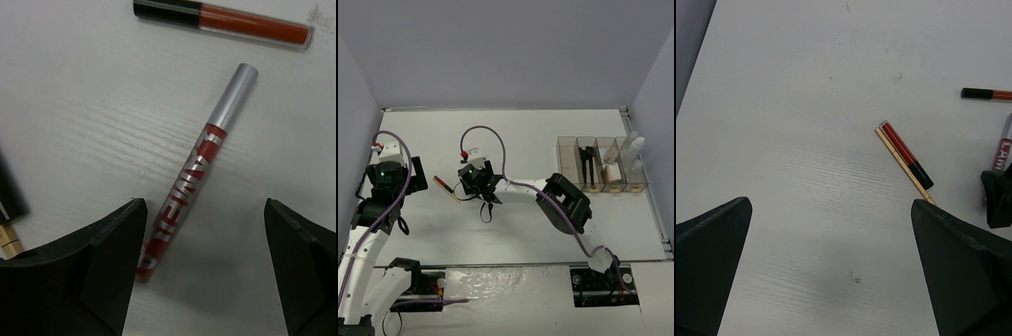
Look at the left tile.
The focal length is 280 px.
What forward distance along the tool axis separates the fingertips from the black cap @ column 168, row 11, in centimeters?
Roughly 8.4 cm.
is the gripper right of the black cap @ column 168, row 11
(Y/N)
Y.
